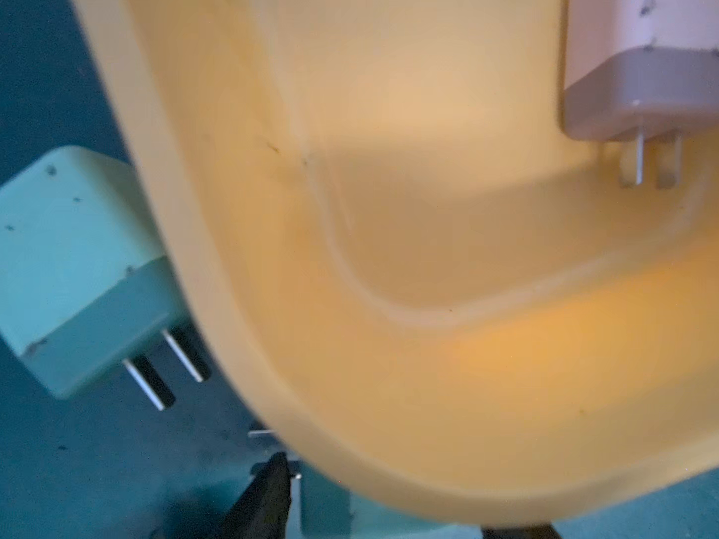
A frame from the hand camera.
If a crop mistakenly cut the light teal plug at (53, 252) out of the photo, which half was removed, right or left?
left
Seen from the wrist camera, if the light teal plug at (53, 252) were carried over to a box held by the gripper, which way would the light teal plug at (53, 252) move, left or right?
right
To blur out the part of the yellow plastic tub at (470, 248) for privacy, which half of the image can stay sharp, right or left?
left
